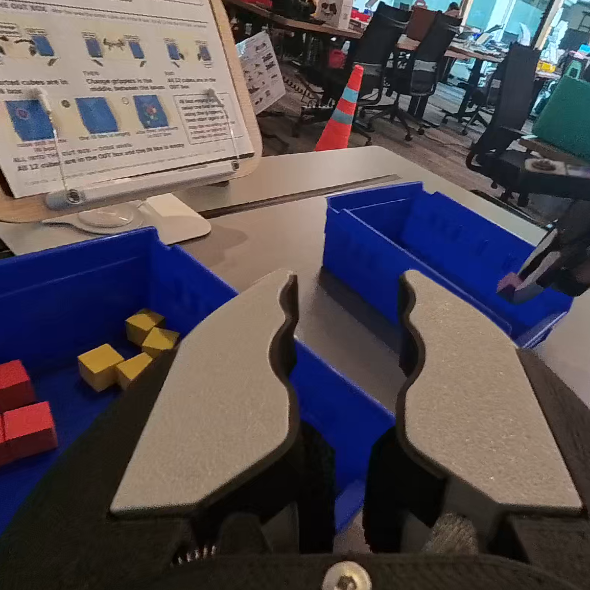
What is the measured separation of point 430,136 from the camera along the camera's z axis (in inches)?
163.83

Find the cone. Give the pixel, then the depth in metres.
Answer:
(339, 113), 2.265 metres

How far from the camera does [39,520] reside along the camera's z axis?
0.07 metres

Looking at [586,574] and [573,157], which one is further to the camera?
[573,157]

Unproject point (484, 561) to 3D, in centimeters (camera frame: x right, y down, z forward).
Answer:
(2.4, 3.4, 4.8)

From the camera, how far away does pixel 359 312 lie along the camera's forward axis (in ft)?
1.70

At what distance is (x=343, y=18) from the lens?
2928 mm

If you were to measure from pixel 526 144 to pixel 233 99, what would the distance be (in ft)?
5.63

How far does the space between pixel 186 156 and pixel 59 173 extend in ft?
0.44

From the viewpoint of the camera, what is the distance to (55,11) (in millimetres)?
409

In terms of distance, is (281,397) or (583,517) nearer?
(583,517)

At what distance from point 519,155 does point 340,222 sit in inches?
94.11

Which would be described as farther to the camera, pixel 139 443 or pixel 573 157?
pixel 573 157

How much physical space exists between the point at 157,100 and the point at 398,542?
0.48 metres

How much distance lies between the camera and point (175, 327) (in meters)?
0.42

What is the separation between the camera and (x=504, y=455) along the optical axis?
6.4 centimetres

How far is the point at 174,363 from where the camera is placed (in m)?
0.09

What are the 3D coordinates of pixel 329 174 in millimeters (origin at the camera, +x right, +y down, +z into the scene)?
(81, -252, 869)
